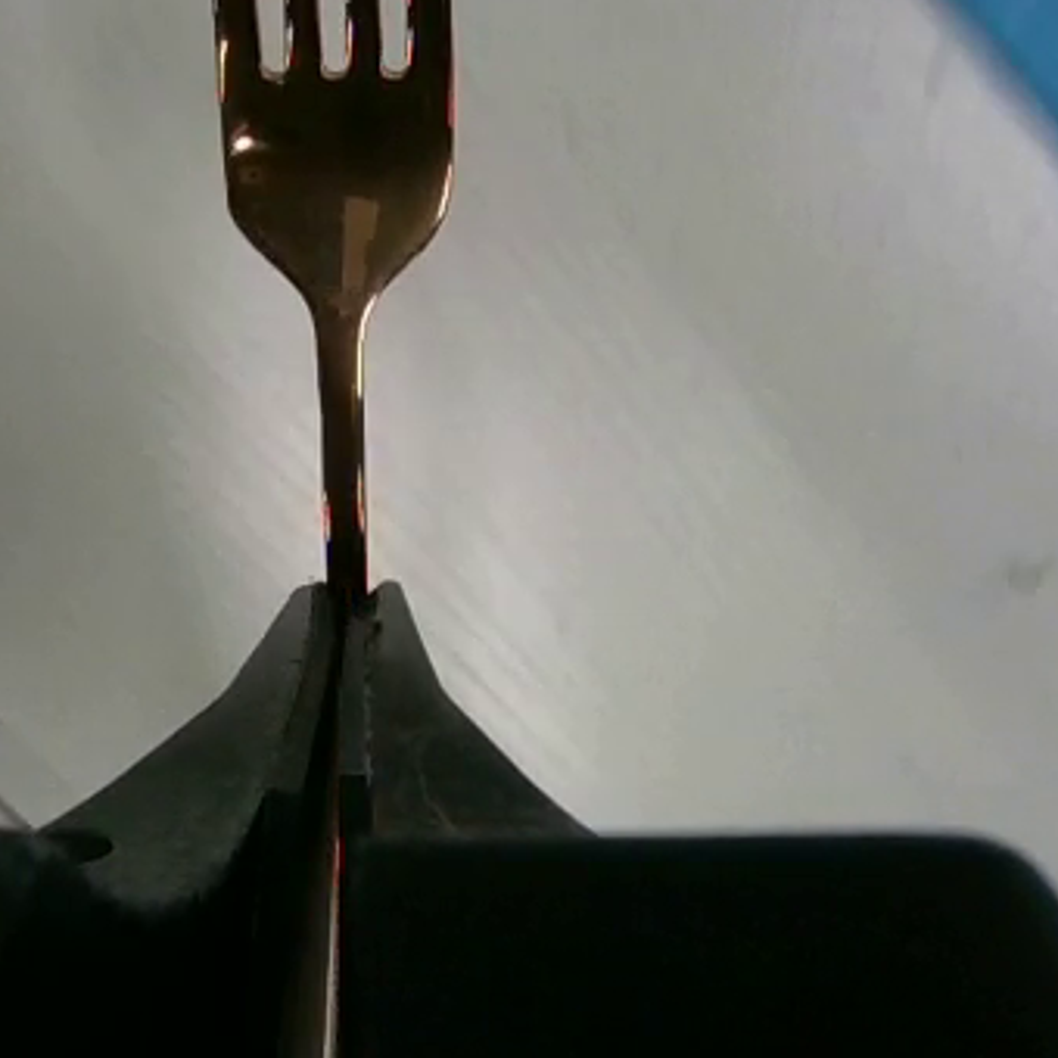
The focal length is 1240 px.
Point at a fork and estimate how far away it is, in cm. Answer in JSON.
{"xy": [337, 157], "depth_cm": 12.9}
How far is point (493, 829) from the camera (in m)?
0.075
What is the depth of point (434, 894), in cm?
3.2
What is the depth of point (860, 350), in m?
0.201
